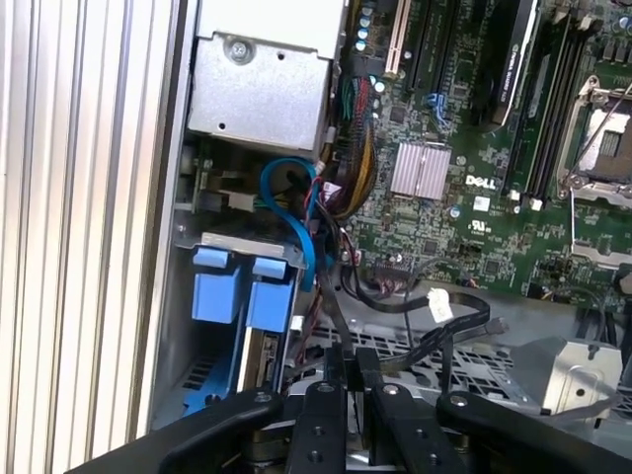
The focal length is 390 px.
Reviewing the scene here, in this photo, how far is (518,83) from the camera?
9.99 inches

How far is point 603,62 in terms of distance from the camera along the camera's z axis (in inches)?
12.39

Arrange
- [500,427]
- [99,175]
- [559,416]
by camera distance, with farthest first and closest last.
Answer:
[99,175] → [559,416] → [500,427]

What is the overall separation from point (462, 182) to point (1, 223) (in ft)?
1.394

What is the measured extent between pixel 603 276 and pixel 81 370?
19.82 inches

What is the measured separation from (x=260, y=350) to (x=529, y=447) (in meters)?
0.159

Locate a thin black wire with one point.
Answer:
(337,315)

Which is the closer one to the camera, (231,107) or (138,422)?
(231,107)

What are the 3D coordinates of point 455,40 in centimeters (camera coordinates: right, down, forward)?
(11.2, -16.3, 31.3)

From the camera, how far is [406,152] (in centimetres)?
32.0

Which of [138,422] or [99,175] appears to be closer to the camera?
[138,422]

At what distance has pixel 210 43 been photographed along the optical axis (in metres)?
0.182

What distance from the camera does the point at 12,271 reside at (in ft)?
1.220

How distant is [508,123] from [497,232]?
9.2cm

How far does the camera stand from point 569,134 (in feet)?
1.059

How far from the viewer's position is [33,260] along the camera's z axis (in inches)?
14.55

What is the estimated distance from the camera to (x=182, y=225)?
0.209 metres

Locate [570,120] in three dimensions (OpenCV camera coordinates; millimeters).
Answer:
(210, -100, 321)
